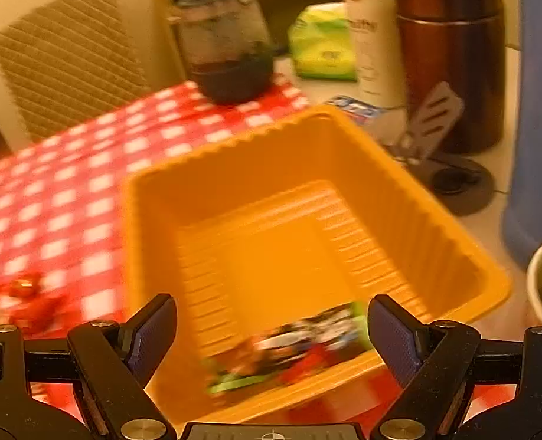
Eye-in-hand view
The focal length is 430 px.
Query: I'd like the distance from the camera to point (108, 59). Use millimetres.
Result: Somewhere near 1172mm.
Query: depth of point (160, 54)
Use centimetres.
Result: Around 139.1cm.
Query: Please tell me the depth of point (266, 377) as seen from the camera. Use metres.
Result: Point (266, 377) sits about 0.273m away.
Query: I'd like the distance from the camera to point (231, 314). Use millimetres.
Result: Depth: 333mm.
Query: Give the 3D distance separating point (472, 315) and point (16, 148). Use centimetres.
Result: Close to 165.9cm.
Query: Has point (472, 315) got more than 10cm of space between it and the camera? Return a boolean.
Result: true
